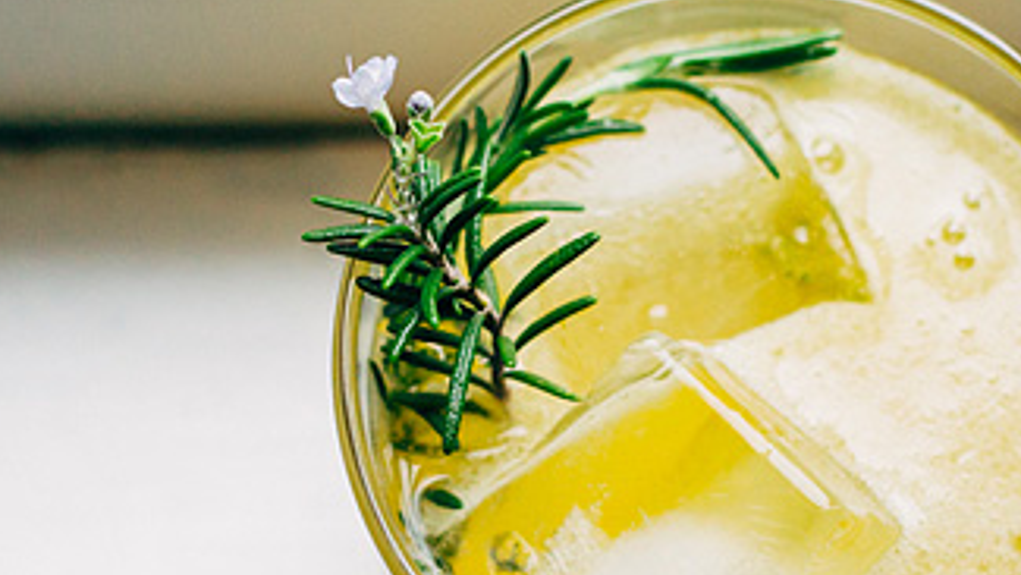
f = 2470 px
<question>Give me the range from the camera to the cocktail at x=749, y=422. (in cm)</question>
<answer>25.0 centimeters</answer>
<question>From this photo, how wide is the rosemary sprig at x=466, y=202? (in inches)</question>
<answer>1.4 inches</answer>
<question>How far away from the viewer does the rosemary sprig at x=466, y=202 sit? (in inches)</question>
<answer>9.8 inches</answer>
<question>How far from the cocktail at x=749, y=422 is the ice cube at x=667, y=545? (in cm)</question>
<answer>1.5 centimeters</answer>
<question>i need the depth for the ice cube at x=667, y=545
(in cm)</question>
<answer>25.0 centimeters</answer>
